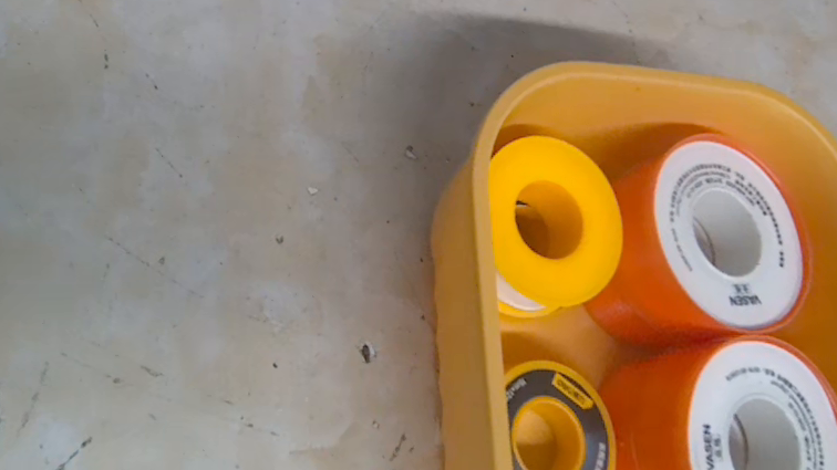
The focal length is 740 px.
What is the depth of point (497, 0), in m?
0.342
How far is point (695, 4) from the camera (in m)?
0.374
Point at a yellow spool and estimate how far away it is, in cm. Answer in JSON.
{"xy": [553, 197], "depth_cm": 27.1}
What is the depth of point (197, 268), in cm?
27.1
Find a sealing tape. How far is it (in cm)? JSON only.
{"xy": [715, 267], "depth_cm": 26.6}
